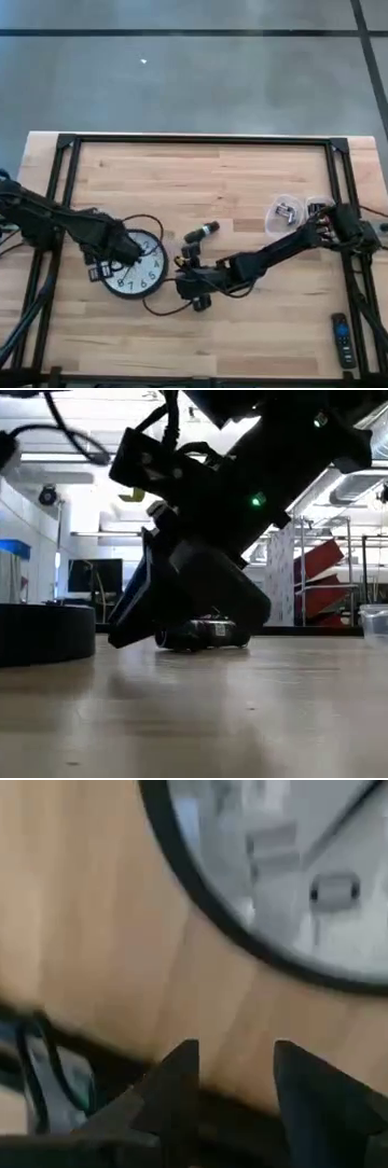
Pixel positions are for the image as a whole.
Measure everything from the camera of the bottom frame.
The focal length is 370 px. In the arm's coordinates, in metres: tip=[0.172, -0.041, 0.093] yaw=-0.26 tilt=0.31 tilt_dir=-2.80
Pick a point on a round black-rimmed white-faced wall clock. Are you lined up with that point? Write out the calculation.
Round black-rimmed white-faced wall clock: pixel (382, 883)
Where the gripper would land: (271, 927)
Offset right in the image: about 0.050 m
Offset up in the image: about 0.027 m
Image right, in the arm's axes = (cos(yaw), sin(yaw)) = (cos(-0.26), sin(-0.26)) = (0.966, -0.257)
Image up, in the arm's axes = (-sin(yaw), cos(yaw)) = (0.257, 0.966)
Move = offset right * image right + offset up * image up = 0.050 * (0.966, -0.257) + 0.027 * (0.257, 0.966) = (0.055, 0.013) m
New position = tip + move = (0.172, -0.041) + (0.055, 0.013) = (0.227, -0.028) m
Distance to move = sqrt(0.055^2 + 0.013^2) = 0.057 m
Lined up (within 0.02 m)? 0.057 >= 0.02, so no
